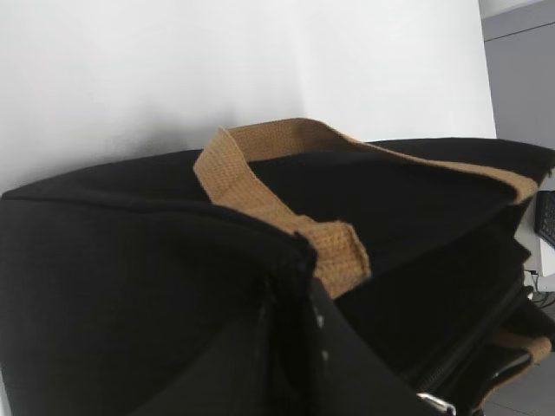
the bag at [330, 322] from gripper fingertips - 3.2 cm
